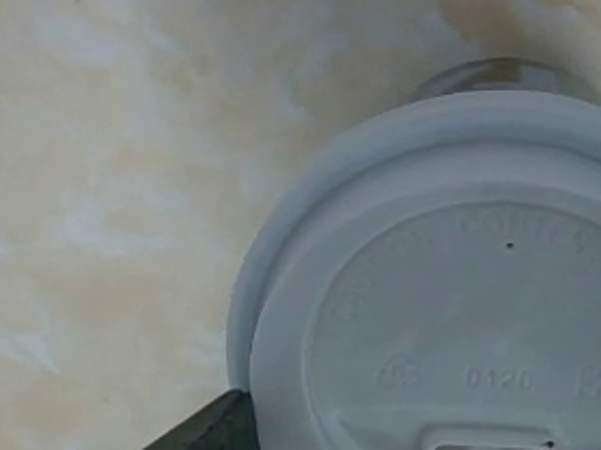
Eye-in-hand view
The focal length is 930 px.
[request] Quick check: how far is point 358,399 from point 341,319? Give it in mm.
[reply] 14 millimeters.
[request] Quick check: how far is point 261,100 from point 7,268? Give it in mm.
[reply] 87 millimeters.
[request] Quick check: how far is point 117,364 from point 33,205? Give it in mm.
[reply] 51 millimeters.
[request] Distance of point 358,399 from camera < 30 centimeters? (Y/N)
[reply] Y.
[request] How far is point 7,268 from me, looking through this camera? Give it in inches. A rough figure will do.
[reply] 11 inches.
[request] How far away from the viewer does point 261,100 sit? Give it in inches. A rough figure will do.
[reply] 9 inches.
